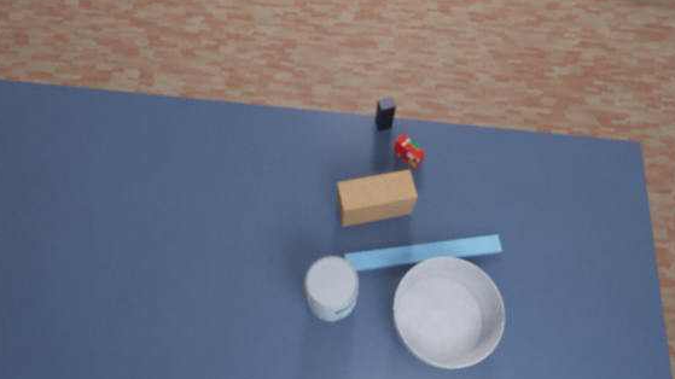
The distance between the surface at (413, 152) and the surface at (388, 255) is 18 centimeters.
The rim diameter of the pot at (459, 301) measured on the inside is 15 centimeters.
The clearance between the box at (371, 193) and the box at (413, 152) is 4 centimeters.
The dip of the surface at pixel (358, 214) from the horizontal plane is 89°.
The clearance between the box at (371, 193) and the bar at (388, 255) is 5 centimeters.
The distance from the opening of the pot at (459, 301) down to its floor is 7 centimeters.
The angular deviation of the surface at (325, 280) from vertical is 90°.
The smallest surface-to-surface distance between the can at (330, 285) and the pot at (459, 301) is 5 centimeters.
